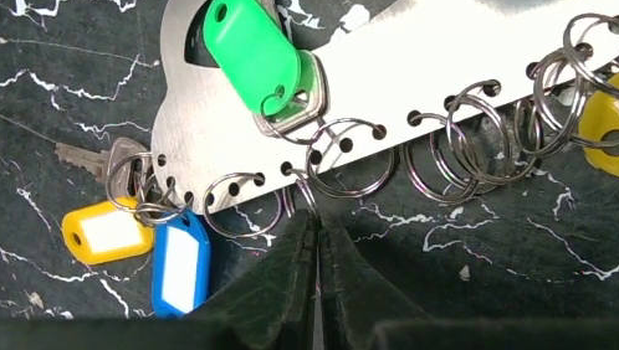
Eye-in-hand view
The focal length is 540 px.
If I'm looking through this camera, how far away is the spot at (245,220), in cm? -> 17.1
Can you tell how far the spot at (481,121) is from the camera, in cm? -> 12.9
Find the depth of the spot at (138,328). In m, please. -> 0.034
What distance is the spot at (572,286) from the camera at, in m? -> 0.124
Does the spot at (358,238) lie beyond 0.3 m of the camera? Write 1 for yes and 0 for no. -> 0
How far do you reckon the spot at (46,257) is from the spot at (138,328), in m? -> 0.219
